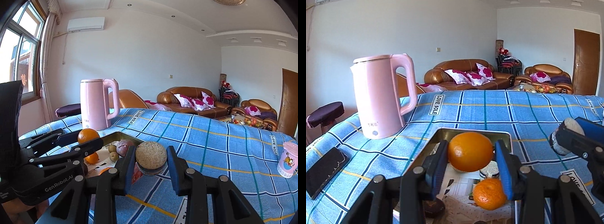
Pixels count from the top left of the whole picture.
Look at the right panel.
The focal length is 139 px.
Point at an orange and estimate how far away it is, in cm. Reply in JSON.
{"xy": [470, 152], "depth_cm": 10.4}
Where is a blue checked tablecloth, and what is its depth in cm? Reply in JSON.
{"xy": [520, 116], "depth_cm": 39.4}
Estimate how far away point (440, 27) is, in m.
2.488
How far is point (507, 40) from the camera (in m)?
4.094
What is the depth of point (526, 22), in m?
3.530
